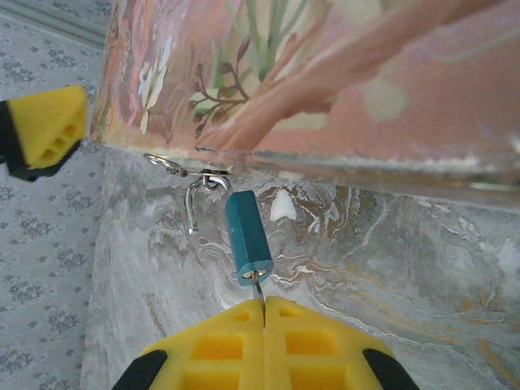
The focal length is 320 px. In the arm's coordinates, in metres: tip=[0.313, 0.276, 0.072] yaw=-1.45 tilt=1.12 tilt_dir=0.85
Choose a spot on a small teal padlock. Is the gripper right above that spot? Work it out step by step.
Small teal padlock: at (248, 240)
Where the gripper would land: (376, 307)
Error right in the picture ≈ -0.003 m
Error up in the picture ≈ 0.023 m
Picture right, in the arm's axes = (cos(yaw), sin(yaw)) = (cos(-1.45), sin(-1.45)) = (0.121, -0.993)
Picture up, in the arm's axes = (-sin(yaw), cos(yaw)) = (0.993, 0.121)
Move = error right × picture right + error up × picture up = -0.003 × (0.121, -0.993) + 0.023 × (0.993, 0.121) = (0.022, 0.006) m
Target = tip + move = (0.313, 0.276) + (0.022, 0.006) = (0.335, 0.282) m
Distance to move = √(0.022² + 0.006²) = 0.023 m
Lined up (within 0.02 m)? 0.023 ≥ 0.02, so no
